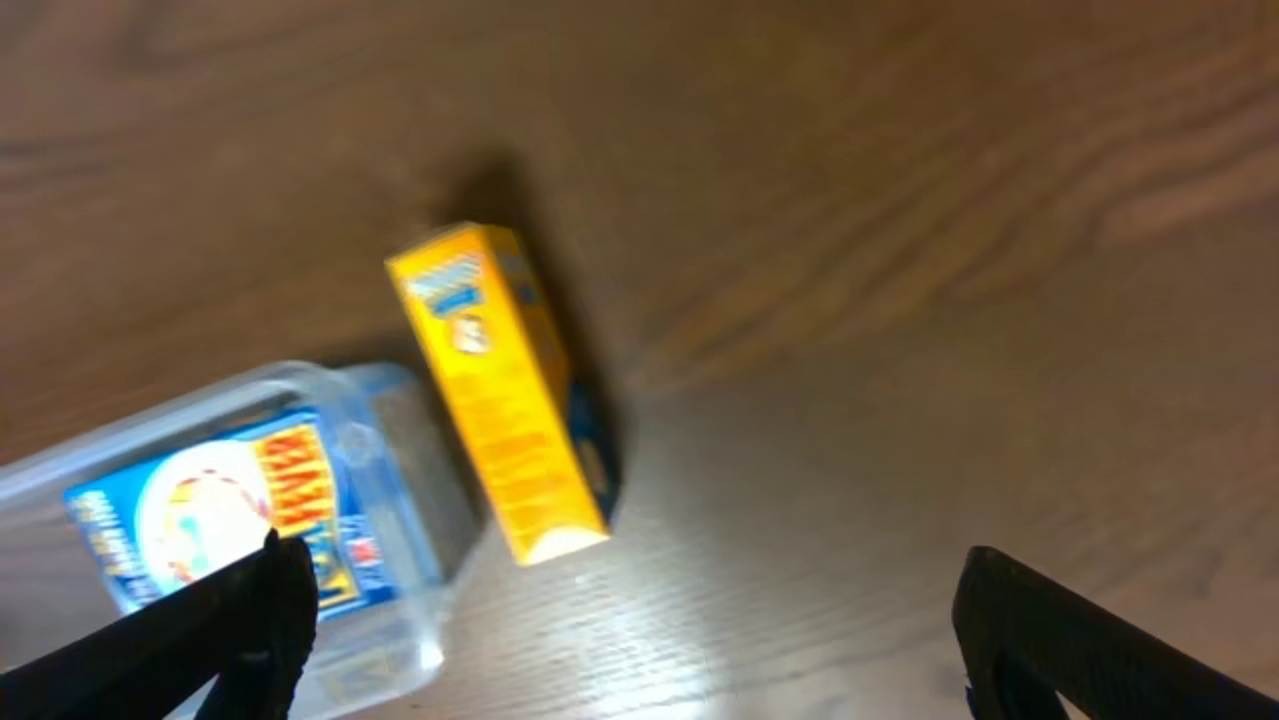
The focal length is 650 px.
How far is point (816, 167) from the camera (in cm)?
30.3
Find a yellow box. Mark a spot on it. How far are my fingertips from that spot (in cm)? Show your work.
Where the fingertips would meet: at (632, 595), depth ≈ 9.5 cm
Yellow box: at (468, 289), depth ≈ 26.4 cm
Forward = object depth - fingertip depth = 26.4 - 9.5 = 16.9 cm
Right of the fingertips ≈ -6.7 cm
Down from the fingertips ≈ -6.3 cm
Total distance = sqrt(forward^2 + right^2 + down^2) = sqrt(16.9^2 + (-6.7)^2 + (-6.3)^2) = 19.2 cm
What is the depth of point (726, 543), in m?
0.329
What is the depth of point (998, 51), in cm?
29.1
